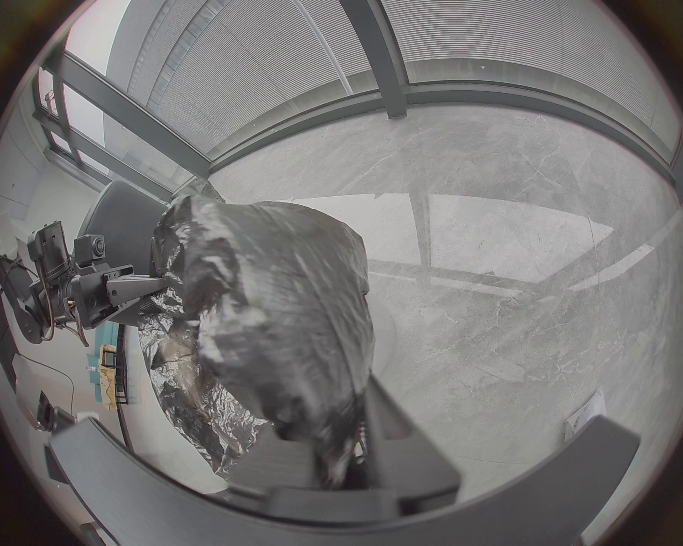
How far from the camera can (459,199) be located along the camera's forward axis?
1.076ft

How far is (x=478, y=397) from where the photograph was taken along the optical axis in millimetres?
222

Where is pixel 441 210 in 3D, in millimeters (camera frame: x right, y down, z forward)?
(204, -128, 340)

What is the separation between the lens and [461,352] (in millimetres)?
259

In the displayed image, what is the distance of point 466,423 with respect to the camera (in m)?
0.21

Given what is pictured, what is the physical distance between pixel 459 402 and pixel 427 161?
1.663 feet

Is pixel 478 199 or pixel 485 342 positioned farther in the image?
pixel 478 199

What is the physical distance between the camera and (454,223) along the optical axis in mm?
322

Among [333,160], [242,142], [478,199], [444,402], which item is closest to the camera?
[444,402]

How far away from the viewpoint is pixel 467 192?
0.32m

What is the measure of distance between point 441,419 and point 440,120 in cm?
71.5

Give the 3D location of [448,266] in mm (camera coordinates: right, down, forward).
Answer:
(195, -12, 310)

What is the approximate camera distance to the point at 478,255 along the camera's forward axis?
288 millimetres

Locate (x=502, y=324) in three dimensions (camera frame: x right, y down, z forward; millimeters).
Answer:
(266, 84, 241)

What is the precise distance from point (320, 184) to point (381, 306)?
15.60 inches

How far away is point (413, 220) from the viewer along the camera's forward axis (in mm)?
361

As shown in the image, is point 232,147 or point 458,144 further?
point 232,147

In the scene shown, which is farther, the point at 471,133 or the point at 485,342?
the point at 471,133

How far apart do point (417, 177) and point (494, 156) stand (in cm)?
19.9

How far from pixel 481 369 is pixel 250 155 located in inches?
51.03

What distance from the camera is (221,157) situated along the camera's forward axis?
3.448ft

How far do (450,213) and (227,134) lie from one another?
4.261ft

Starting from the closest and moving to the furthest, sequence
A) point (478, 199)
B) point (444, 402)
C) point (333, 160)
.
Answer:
point (444, 402) < point (478, 199) < point (333, 160)
